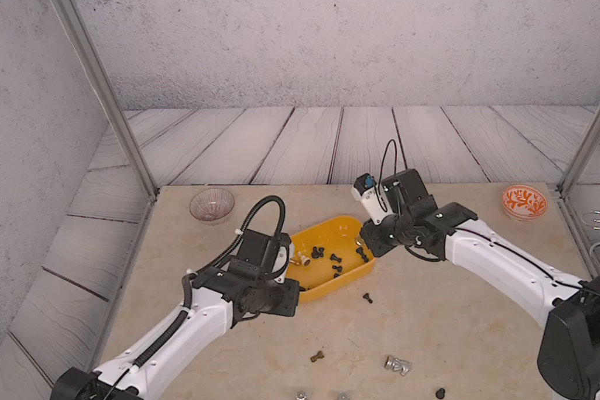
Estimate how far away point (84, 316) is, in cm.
95.2
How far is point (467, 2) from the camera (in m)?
0.89
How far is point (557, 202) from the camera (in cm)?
123.1
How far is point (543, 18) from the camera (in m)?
0.92
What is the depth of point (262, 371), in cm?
90.3
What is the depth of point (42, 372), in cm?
81.6
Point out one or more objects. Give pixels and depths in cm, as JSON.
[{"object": "purple patterned glass bowl", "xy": [211, 204], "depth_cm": 116.7}, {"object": "orange patterned ceramic bowl", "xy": [524, 203], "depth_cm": 116.3}]
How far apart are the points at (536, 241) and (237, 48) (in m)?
0.86
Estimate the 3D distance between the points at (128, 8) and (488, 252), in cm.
84.4
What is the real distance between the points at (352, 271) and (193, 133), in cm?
55.0
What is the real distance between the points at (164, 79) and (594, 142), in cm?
107.2
